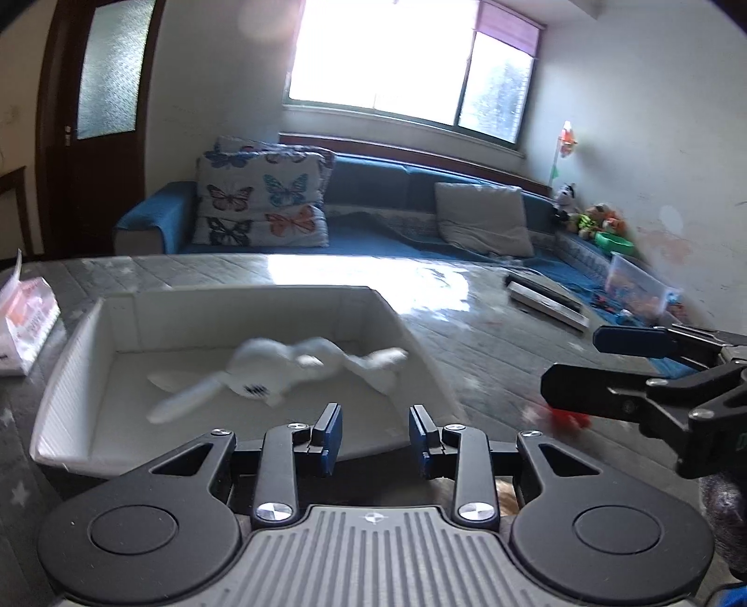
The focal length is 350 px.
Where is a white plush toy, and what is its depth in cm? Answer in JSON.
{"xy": [280, 369], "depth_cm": 26.4}
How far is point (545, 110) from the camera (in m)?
2.17
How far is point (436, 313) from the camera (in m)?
0.47
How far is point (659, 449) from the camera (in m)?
0.30
